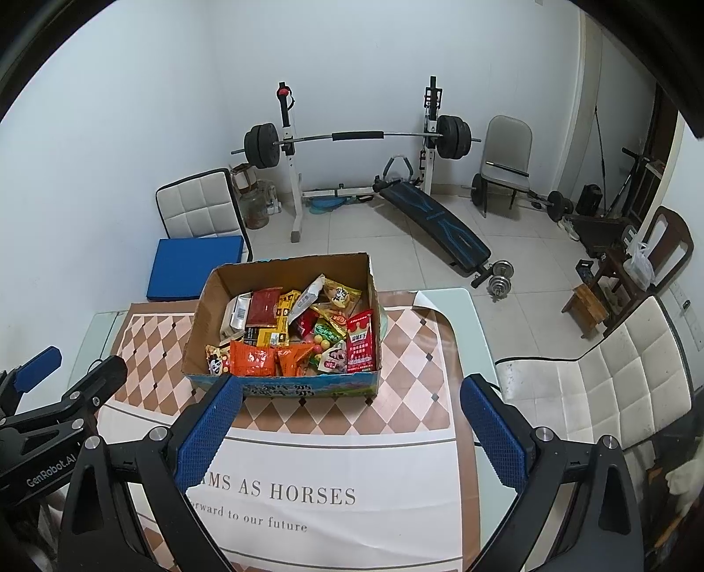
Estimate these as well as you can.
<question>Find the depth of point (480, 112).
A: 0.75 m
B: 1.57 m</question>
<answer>B</answer>
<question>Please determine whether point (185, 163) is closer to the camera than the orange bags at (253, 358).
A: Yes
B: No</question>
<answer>B</answer>
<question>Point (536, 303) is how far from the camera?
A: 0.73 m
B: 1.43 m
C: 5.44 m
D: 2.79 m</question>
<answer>B</answer>
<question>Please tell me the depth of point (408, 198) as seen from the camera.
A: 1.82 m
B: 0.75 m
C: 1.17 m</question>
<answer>A</answer>
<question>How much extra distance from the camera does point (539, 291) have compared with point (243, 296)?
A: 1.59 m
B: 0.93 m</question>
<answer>B</answer>
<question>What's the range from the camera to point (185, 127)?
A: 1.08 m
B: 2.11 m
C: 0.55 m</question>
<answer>A</answer>
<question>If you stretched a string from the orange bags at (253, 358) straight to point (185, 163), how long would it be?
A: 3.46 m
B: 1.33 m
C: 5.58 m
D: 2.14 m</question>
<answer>B</answer>
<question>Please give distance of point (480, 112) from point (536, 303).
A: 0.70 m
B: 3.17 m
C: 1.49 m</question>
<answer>C</answer>
